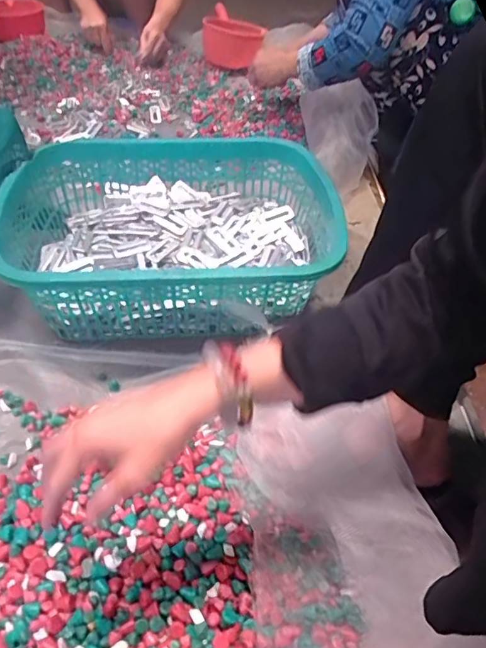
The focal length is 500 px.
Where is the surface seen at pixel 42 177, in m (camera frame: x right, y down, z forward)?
(-0.318, -0.232, 0.781)

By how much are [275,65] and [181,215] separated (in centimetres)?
57.7

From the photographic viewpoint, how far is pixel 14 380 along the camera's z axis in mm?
634

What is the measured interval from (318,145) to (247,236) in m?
0.370

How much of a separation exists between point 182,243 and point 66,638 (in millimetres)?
532

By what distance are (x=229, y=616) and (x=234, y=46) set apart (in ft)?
4.945

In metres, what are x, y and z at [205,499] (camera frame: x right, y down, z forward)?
(-0.040, 0.187, 0.528)

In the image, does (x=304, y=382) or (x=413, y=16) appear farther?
(x=413, y=16)

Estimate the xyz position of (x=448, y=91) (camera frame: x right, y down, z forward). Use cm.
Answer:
(15.4, -17.4, 37.4)

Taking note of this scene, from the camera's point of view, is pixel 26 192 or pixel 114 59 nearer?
pixel 26 192

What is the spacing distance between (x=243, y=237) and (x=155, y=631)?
0.549 m

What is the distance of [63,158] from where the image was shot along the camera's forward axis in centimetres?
80.8

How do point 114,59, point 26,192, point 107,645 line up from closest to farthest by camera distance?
point 107,645 → point 26,192 → point 114,59

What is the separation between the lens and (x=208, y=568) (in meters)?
0.480

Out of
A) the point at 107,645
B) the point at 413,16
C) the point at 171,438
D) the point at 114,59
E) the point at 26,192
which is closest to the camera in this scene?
the point at 171,438

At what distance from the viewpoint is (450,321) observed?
352mm

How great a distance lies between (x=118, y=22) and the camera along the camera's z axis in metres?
1.715

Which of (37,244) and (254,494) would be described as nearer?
(254,494)

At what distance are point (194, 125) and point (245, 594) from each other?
1.101 m

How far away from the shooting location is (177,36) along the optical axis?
1633 millimetres

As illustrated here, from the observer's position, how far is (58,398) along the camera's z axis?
615 millimetres

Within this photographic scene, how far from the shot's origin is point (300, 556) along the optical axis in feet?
1.654

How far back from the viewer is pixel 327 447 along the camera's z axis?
538mm
